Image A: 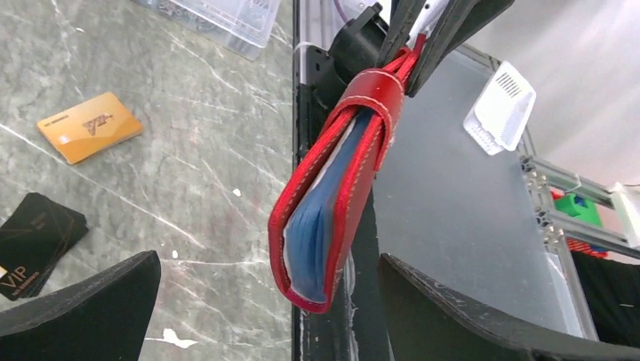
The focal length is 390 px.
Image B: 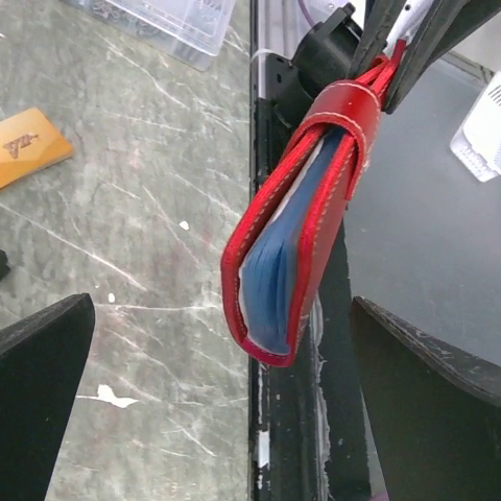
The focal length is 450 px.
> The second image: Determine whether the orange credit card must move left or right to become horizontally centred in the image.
right
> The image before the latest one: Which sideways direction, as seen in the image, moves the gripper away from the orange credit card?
right
